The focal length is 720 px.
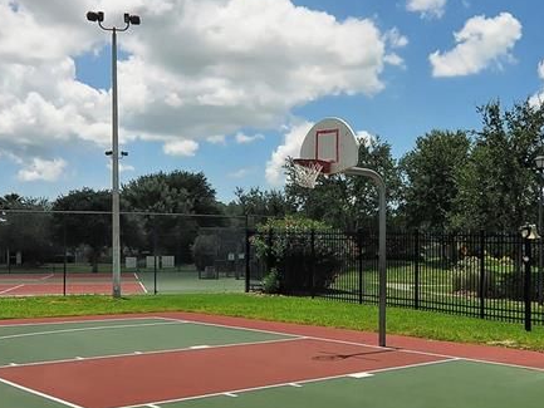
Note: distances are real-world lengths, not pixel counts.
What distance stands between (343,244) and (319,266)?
1.44 metres

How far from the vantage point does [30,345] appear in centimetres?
1564

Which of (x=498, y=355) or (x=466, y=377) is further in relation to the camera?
(x=498, y=355)

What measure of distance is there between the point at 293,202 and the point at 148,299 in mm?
44624

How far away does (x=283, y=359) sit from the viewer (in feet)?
43.6

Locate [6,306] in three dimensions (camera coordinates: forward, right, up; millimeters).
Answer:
(23395, -7851, -3108)

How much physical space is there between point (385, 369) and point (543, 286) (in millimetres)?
7821

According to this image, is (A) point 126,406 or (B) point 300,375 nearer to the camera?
(A) point 126,406

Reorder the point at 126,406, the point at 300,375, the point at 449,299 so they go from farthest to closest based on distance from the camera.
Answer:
the point at 449,299, the point at 300,375, the point at 126,406

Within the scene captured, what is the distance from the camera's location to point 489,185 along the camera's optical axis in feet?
88.7

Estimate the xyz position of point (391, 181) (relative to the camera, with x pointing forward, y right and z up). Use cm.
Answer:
(6163, 1042, 194)

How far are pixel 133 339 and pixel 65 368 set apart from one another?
394cm

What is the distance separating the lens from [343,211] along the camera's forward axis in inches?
2440

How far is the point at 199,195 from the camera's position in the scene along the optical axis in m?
79.5

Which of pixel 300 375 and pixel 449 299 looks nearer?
pixel 300 375

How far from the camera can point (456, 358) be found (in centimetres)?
1303

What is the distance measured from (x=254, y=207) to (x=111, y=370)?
58.5 m

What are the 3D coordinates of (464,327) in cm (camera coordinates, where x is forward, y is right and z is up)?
(1672, 458, -294)

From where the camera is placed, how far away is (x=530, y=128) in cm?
2712

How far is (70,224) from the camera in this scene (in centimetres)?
4337

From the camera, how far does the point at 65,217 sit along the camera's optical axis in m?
39.4

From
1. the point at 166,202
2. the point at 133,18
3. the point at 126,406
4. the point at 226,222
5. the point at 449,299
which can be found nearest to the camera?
the point at 126,406

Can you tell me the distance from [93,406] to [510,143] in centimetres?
2144
